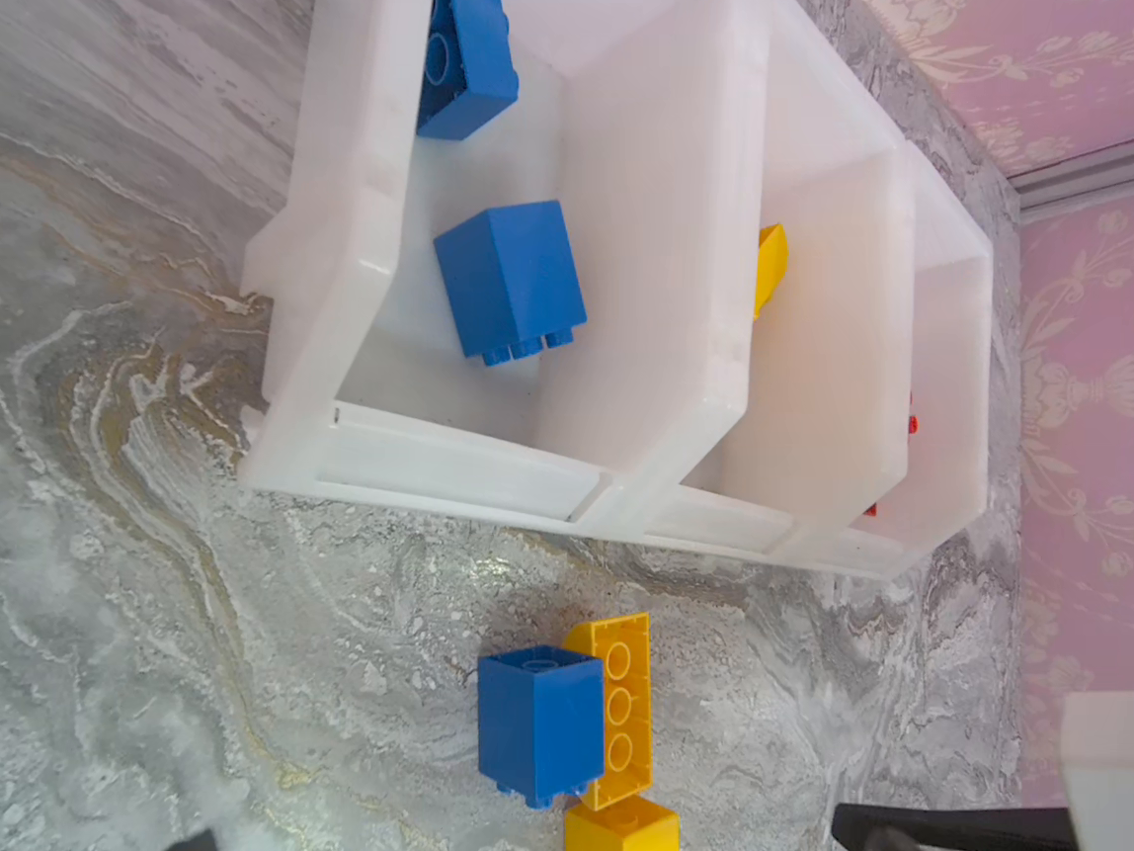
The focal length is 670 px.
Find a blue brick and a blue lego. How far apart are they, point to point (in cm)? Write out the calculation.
Blue brick: pixel (472, 87), depth ~ 19.8 cm
Blue lego: pixel (538, 688), depth ~ 21.4 cm
Offset across the image ~ 17.3 cm
Depth offset = 21.4 - 19.8 = 1.6 cm
Distance = sqrt(offset across the image**2 + depth offset**2) = sqrt(17.3**2 + 1.6**2) = 17.4 cm
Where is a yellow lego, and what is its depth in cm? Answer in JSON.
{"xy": [623, 840], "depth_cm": 23.8}
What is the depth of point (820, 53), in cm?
24.2
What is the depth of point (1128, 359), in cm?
65.7
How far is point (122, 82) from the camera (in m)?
0.169
